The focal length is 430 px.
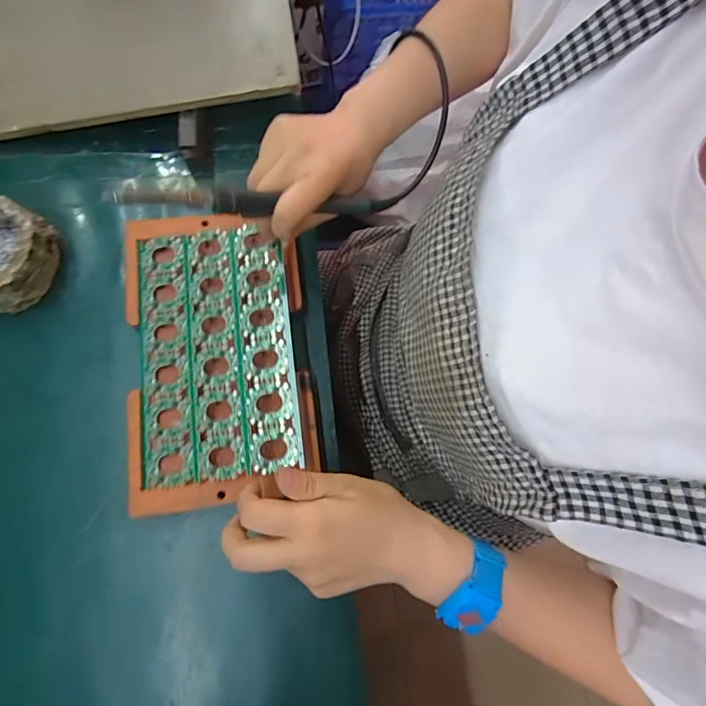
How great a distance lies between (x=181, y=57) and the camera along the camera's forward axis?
38.4 cm

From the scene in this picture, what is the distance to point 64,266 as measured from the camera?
0.370 meters

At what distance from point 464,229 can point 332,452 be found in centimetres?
20.2

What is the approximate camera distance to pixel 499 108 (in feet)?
0.840

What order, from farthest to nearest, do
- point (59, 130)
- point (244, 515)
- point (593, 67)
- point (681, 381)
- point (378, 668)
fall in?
point (378, 668) > point (59, 130) > point (244, 515) > point (593, 67) > point (681, 381)

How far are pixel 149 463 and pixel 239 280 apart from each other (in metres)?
0.156

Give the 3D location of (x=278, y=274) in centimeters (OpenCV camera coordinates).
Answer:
(-6.1, -6.3, 35.0)

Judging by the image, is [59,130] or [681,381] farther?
[59,130]

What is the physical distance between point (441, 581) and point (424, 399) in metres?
0.129

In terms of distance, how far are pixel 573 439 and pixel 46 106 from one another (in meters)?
0.474

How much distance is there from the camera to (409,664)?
91.9cm

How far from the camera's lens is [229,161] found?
40.8cm

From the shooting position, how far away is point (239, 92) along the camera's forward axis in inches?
14.80

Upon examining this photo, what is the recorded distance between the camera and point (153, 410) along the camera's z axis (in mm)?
331

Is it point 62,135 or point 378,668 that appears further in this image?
point 378,668

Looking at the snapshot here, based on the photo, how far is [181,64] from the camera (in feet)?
1.251

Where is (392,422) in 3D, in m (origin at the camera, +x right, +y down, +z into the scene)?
(0.037, 0.065, 0.406)

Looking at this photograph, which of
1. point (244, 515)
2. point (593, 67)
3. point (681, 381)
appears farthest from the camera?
point (244, 515)

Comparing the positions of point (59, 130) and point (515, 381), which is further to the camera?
point (59, 130)

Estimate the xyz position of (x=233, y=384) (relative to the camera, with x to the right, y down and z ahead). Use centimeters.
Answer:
(-9.1, 2.4, 33.0)

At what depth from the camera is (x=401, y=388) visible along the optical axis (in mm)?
394

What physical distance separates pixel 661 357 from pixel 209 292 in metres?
0.303

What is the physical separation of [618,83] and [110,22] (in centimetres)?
42.9
